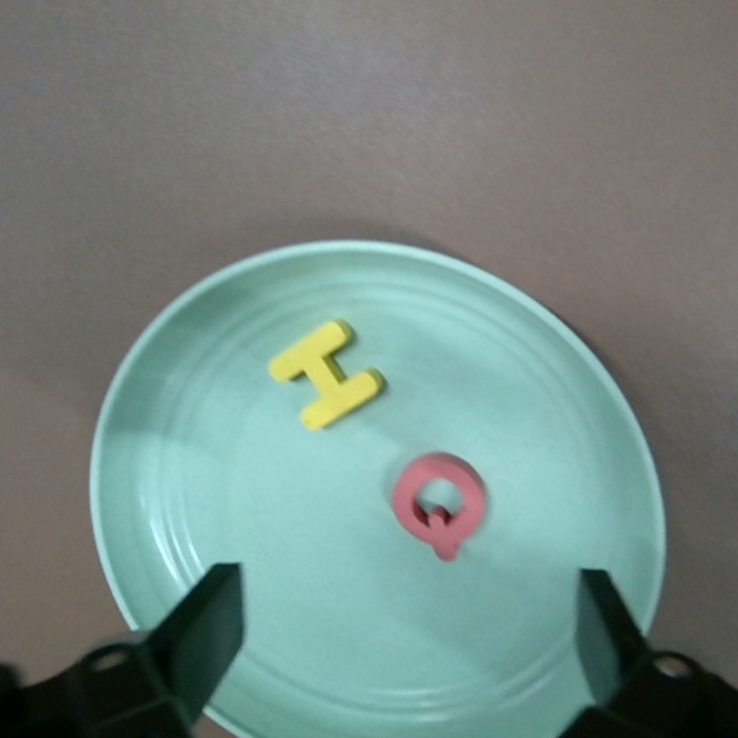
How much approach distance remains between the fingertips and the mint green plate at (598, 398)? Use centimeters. 3.1 cm.
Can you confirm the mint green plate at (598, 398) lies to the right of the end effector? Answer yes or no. Yes.
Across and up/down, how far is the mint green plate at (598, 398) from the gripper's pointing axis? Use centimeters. 5.8 cm right, 5.2 cm up.
